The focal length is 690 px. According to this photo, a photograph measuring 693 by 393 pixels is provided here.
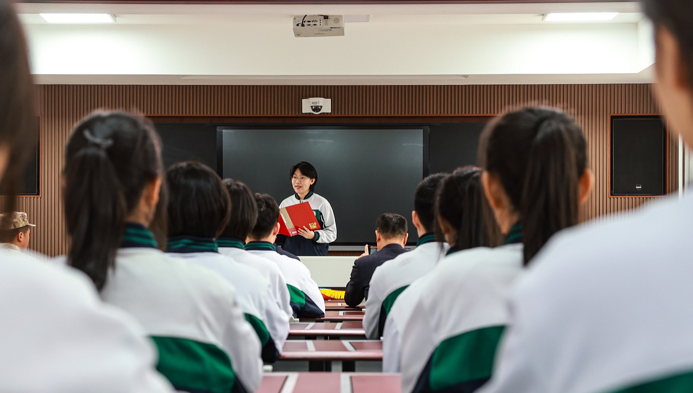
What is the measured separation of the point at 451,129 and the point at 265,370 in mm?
5422

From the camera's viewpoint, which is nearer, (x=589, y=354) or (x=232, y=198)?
(x=589, y=354)

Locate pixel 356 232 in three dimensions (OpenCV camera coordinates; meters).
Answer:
(0.11, 0.39, 7.54)

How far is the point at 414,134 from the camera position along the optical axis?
7536mm

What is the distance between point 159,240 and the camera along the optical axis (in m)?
1.83

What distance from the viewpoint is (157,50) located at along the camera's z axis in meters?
6.39

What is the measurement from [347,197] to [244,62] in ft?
6.26

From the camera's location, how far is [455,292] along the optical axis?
57.0 inches

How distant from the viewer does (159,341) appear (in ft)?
4.56

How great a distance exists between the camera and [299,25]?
533cm

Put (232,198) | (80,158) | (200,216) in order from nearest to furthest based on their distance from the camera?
(80,158), (200,216), (232,198)

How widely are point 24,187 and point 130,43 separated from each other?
2.32m

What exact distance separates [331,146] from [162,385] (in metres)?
6.88

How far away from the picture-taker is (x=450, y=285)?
1.46 m

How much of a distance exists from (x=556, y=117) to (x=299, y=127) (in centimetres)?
615

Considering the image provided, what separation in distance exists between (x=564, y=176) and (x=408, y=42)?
5382 mm

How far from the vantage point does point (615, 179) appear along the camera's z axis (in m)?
7.62

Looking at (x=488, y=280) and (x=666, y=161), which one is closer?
(x=488, y=280)

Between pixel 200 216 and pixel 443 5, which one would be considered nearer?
pixel 200 216

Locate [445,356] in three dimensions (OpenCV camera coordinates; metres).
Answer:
(0.21, 0.33, 1.46)

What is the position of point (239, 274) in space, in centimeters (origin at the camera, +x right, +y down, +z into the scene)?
(-36, 26, 229)

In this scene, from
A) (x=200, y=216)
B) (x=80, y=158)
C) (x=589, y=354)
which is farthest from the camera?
(x=200, y=216)

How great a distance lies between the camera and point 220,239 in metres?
3.13
